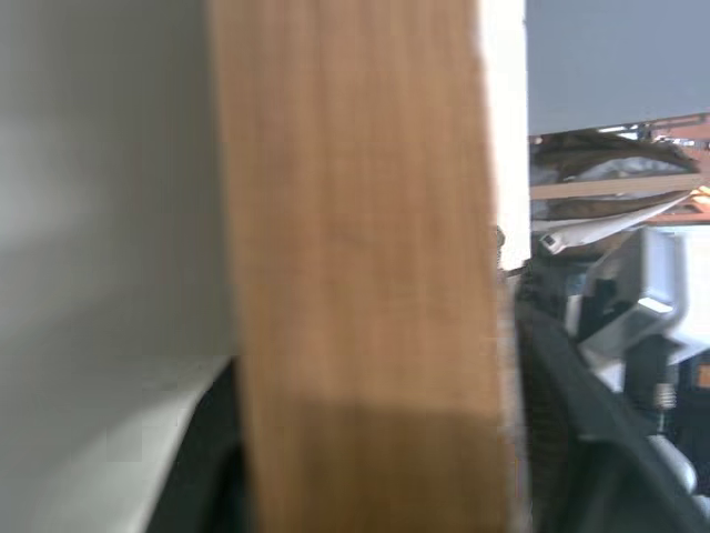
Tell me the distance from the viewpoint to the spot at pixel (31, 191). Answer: That's 0.077 m.
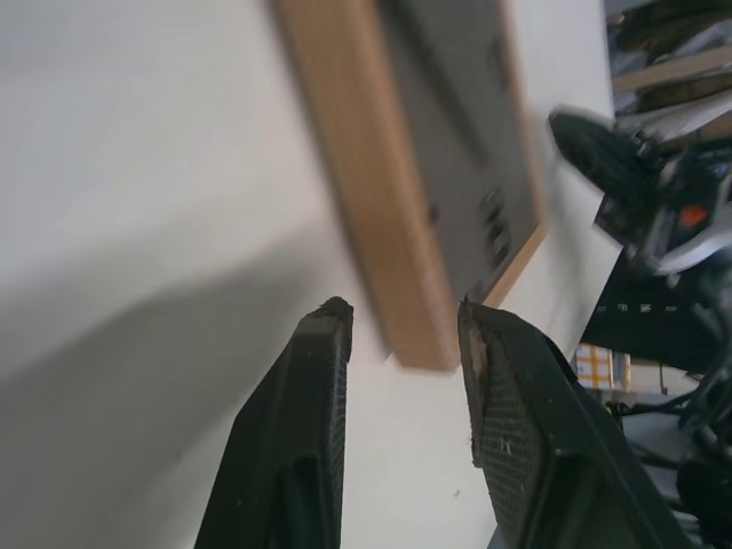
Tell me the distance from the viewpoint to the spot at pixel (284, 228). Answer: That's 0.123 m.
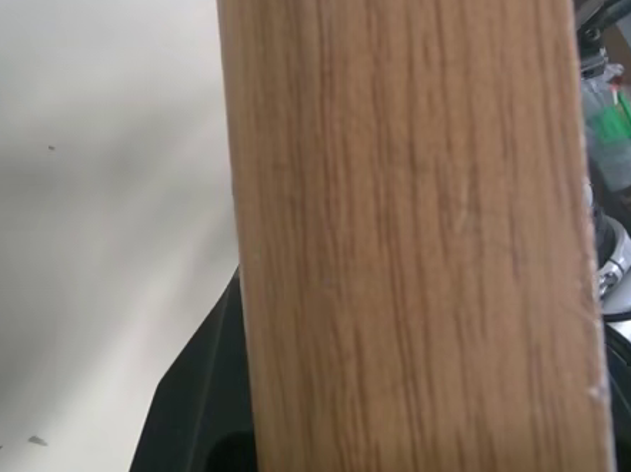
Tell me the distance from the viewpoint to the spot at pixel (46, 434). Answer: That's 0.213 m.
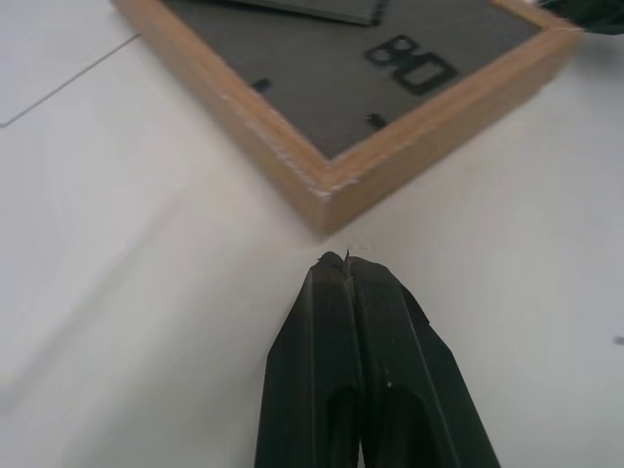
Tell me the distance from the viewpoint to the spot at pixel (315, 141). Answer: That's 0.109 m.
